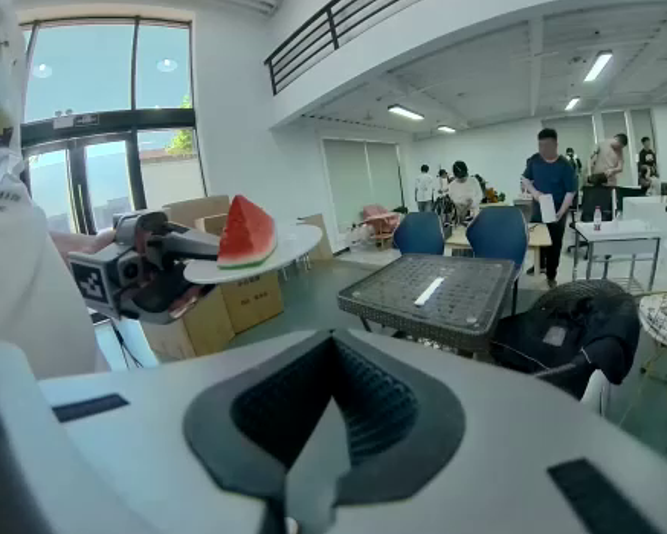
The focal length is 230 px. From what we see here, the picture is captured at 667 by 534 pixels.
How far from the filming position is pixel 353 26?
184.2cm

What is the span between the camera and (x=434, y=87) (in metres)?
2.88

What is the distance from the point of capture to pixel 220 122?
2.91m

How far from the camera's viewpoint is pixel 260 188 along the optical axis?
3621 mm

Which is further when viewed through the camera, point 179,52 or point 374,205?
point 374,205

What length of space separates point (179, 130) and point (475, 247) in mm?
4149

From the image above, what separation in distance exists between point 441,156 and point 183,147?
6.42 m

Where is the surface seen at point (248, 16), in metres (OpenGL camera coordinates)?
(-1.672, 4.548, -2.558)

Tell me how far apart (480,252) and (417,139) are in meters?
6.05

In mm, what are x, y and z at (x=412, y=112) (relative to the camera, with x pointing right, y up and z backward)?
(1447, 2723, -3383)

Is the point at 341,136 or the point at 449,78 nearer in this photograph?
the point at 449,78

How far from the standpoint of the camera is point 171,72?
2347mm

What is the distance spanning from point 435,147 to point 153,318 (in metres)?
7.32

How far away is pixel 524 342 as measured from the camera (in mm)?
732

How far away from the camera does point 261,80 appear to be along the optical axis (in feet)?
10.27

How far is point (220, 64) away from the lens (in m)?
2.61

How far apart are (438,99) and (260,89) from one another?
341.9cm

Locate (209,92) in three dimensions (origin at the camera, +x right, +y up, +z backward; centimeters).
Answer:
(-197.6, 262.0, -266.5)

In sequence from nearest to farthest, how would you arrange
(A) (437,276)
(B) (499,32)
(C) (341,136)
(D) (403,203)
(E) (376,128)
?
(A) (437,276)
(B) (499,32)
(C) (341,136)
(E) (376,128)
(D) (403,203)

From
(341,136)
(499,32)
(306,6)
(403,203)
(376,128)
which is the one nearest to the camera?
(499,32)

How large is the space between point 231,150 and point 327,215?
229.8 cm

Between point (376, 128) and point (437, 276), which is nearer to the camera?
point (437, 276)

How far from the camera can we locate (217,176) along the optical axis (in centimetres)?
310.5
